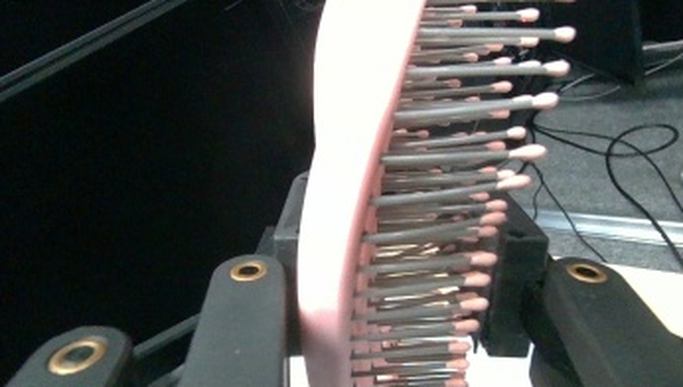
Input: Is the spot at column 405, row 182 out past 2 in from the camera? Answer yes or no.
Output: yes
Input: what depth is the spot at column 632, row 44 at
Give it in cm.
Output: 128.9
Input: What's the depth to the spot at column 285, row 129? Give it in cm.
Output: 141.0
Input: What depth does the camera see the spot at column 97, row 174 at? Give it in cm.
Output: 100.9
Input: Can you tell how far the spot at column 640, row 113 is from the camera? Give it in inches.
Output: 56.3
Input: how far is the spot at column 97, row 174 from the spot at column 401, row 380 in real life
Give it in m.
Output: 1.098
